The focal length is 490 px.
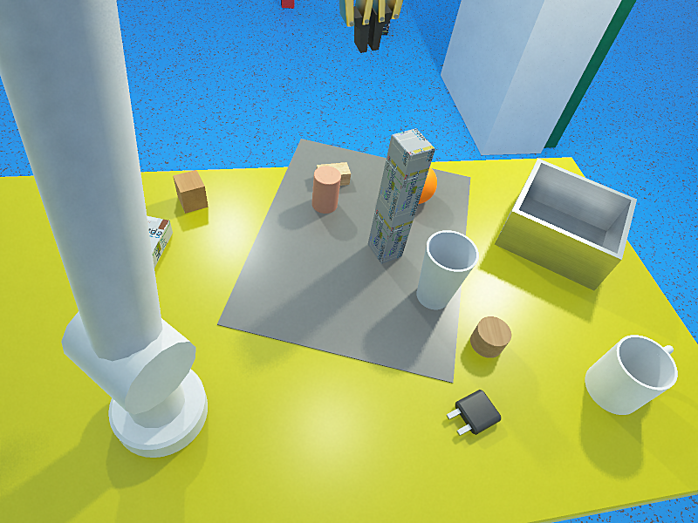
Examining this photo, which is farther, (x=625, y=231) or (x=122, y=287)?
(x=625, y=231)

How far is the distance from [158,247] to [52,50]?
49.5cm

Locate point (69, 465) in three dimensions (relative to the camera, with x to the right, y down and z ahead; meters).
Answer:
(-0.301, 0.221, 0.529)

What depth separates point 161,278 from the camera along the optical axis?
689mm

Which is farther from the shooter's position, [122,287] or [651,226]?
[651,226]

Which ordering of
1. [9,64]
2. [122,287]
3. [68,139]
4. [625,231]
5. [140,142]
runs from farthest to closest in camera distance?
[140,142]
[625,231]
[122,287]
[68,139]
[9,64]

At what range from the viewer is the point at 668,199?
6.366 feet

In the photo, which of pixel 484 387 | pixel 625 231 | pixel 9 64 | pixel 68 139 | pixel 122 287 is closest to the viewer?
pixel 9 64

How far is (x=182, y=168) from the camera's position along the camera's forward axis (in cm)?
174.7

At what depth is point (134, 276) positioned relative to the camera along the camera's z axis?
35.3cm

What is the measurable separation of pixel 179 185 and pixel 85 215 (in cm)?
46.3

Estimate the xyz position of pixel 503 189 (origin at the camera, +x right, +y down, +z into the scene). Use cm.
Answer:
(28.0, -13.0, 88.6)

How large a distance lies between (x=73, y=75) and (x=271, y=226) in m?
0.532

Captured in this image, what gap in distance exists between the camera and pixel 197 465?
21.40 inches

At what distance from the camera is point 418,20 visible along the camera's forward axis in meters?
2.642

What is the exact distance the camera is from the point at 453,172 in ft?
2.953

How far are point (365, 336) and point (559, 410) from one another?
267 millimetres

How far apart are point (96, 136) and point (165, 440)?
1.212 ft

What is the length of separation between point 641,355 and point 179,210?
2.267 ft

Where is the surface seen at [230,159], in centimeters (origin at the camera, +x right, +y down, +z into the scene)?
(-43.5, -37.7, 180.5)

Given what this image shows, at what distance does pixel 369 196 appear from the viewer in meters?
0.834

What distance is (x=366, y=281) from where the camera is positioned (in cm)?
72.2

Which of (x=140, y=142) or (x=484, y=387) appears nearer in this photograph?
(x=484, y=387)
